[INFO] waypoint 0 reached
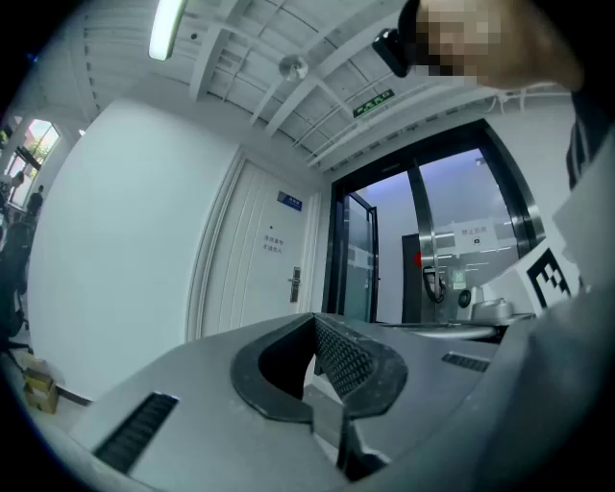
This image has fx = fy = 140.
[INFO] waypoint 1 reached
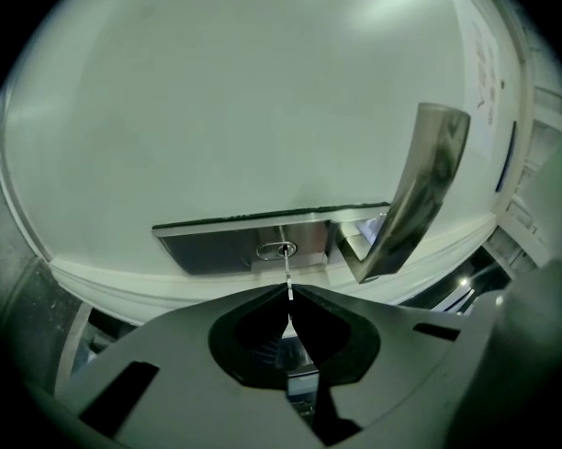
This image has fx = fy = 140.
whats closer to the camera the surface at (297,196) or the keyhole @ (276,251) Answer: The surface at (297,196).
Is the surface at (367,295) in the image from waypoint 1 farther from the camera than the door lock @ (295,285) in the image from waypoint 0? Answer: No.
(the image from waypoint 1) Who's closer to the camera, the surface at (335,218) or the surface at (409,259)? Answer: The surface at (335,218).
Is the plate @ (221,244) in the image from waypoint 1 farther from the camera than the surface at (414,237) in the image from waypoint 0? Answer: No.
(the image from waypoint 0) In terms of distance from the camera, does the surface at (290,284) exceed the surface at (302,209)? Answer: No.
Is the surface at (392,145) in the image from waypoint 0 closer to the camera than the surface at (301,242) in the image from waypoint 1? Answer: No.
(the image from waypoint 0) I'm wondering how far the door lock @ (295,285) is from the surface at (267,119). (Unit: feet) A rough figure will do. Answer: 6 feet.
